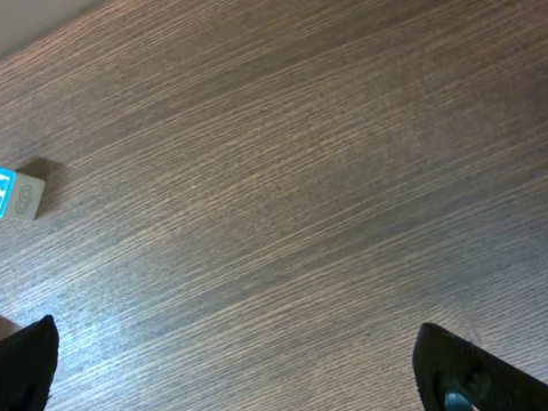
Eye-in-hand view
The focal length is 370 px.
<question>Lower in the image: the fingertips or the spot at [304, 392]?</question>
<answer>The spot at [304, 392]</answer>
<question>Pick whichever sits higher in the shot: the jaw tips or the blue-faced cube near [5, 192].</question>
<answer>The blue-faced cube near [5, 192]</answer>
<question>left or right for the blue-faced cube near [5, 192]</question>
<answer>Left</answer>
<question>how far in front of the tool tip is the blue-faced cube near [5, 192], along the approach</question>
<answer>5.4 in</answer>
